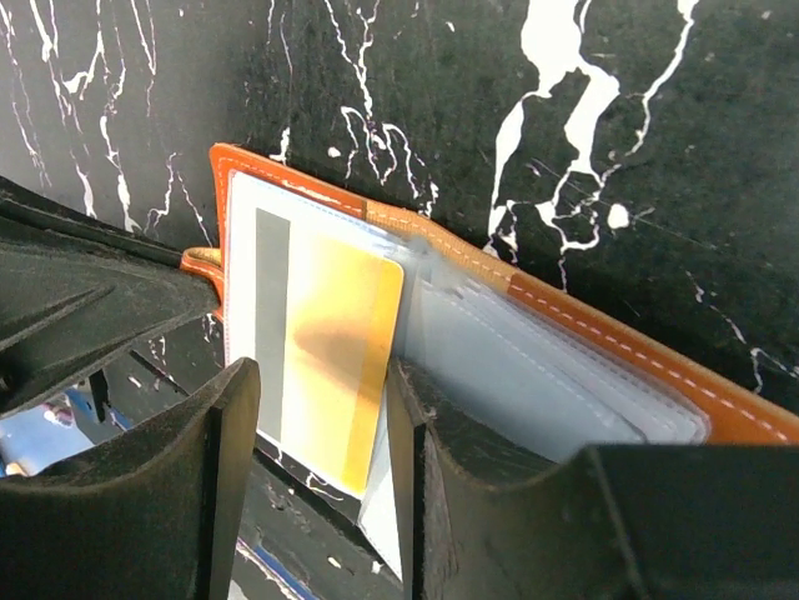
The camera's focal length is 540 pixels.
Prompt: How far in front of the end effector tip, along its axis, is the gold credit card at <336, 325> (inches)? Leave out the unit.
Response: 0.4

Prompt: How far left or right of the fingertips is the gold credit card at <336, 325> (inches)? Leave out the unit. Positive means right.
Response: +0.2

